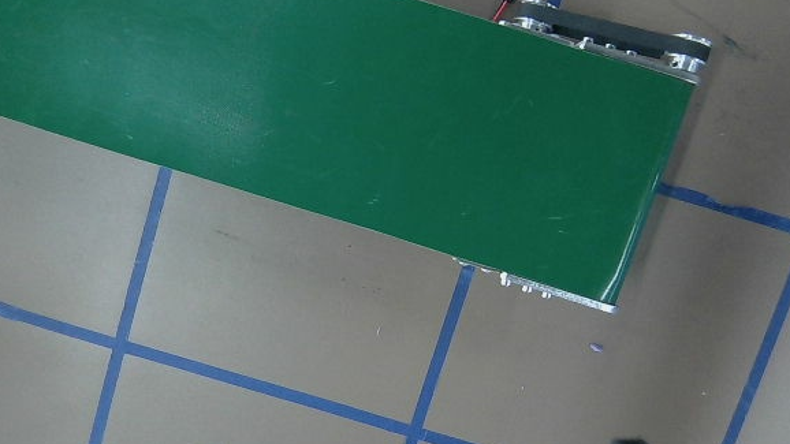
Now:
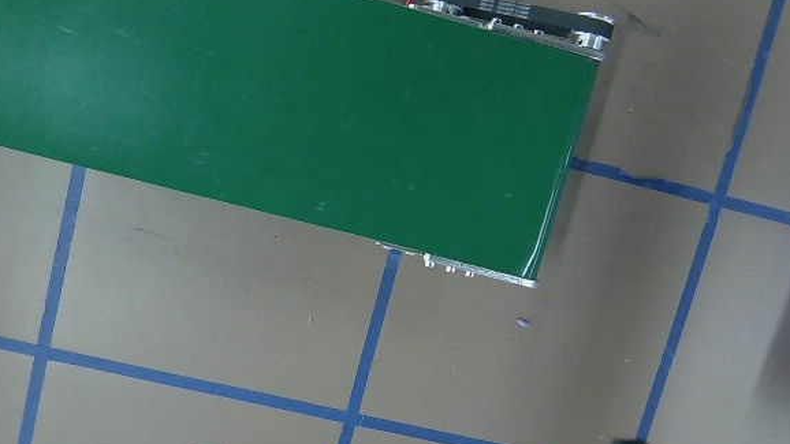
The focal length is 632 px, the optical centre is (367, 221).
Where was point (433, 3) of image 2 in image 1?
[523, 20]
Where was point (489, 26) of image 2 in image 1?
[581, 45]
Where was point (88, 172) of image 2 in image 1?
[173, 174]
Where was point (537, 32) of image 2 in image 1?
[630, 52]
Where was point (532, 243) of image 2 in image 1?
[612, 267]
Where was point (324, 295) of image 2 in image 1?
[394, 307]
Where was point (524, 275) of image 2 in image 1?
[603, 299]
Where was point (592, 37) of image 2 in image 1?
[687, 59]
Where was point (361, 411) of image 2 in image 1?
[425, 426]
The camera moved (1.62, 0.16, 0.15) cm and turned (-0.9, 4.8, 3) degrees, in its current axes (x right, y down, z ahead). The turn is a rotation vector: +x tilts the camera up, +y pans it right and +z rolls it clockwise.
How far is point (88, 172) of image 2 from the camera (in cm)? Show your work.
Match in image 1: (173, 174)
Lens distortion: small
Without the rotation = (173, 174) rotated by (0.9, -4.8, -3) degrees = (111, 174)
Parallax in x = 111 − 88 = 23 px
Pixels from centre = 111 − 367 = -256 px
Depth = (focal length × move right − pixels from centre × move ahead) / parallax = (632 × 1.62 − (-256) × 0.15) / 23 = (1023.84 − (-38.4)) / 23 = 1062.24 / 23 = 46.2 cm
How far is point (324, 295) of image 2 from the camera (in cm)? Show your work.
Match in image 1: (394, 307)
Lens distortion: small
Without the rotation = (394, 307) rotated by (0.9, -4.8, -3) degrees = (345, 297)
Parallax in x = 345 − 324 = 21 px
Pixels from centre = 345 − 367 = -22 px
Depth = (focal length × move right − pixels from centre × move ahead) / parallax = (632 × 1.62 − (-22) × 0.15) / 21 = (1023.84 − (-3.3)) / 21 = 1027.14 / 21 = 48.9 cm
